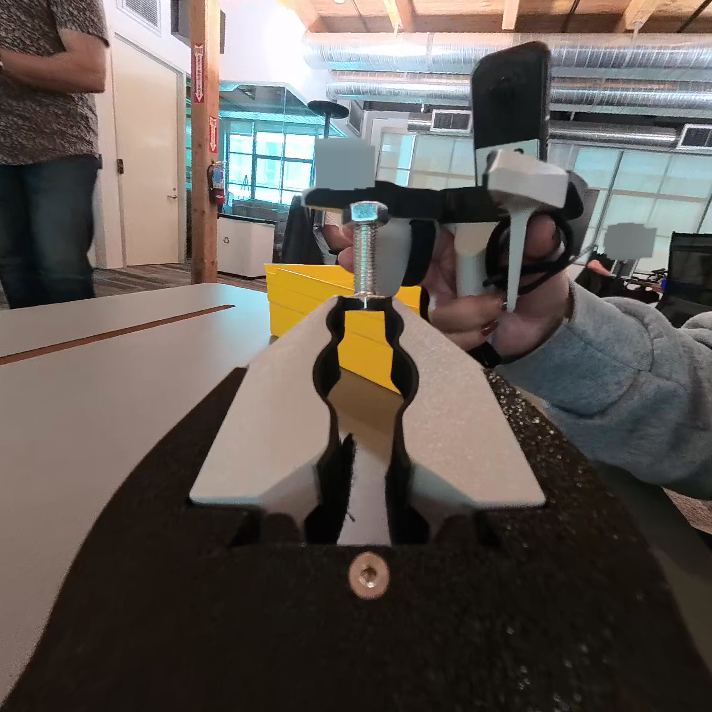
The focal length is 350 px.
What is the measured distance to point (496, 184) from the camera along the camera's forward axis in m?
0.10

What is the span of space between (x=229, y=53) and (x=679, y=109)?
5.52m

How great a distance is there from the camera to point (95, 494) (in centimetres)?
21.0

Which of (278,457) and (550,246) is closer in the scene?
(278,457)

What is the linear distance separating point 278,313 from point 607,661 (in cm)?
48.0

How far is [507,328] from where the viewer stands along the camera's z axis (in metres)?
0.23

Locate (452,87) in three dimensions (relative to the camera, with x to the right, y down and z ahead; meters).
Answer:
(1.303, -3.605, 4.360)

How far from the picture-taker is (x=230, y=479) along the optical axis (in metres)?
0.07

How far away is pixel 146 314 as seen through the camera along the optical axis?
533 millimetres

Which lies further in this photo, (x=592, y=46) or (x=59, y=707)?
(x=592, y=46)

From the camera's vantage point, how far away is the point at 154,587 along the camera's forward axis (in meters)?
0.06

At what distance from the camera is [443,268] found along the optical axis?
8.72 inches

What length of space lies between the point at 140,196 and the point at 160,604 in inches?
205.37

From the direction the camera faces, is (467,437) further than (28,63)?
No

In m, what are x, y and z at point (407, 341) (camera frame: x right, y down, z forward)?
(0.016, -0.005, 0.105)

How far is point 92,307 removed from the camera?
1.743 feet

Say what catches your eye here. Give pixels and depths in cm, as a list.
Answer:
- hex nut (368, 212): 12.8 cm
- person (28, 100): 104.0 cm
- silver bolt (366, 259): 13.5 cm
- grey table (86, 413): 28.2 cm

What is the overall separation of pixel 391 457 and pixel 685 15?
5903 mm
